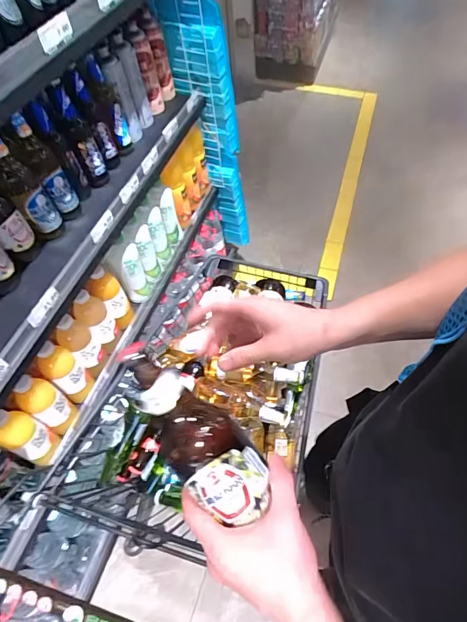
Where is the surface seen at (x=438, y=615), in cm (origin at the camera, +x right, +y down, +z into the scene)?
(12.3, 18.3, 22.0)

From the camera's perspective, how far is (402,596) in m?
0.258

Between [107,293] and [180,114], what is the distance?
0.578 metres

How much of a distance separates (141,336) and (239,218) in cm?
71.3

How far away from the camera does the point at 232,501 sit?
349 millimetres

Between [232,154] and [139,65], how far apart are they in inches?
18.40

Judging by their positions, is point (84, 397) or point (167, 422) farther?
point (84, 397)

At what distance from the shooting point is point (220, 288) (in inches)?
38.87

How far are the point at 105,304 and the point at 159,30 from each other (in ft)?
2.727

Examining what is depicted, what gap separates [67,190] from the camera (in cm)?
98.9

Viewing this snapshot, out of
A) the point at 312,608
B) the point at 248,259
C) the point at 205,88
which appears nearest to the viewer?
the point at 312,608

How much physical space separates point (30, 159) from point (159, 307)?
0.662 metres

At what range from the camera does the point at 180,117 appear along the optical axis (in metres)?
1.203

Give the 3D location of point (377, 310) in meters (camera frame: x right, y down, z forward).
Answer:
(0.160, -0.001, 0.417)

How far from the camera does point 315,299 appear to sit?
1001mm

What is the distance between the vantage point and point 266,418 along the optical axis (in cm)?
80.5

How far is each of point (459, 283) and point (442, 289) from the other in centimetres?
2.1

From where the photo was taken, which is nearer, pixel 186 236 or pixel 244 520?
pixel 244 520

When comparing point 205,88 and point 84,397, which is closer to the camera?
point 84,397

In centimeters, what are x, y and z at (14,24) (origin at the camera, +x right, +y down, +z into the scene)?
(-38.1, -50.3, 73.2)

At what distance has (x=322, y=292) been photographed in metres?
0.987

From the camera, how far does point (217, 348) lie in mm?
484

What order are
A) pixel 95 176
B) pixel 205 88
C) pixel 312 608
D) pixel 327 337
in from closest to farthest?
pixel 312 608
pixel 327 337
pixel 95 176
pixel 205 88
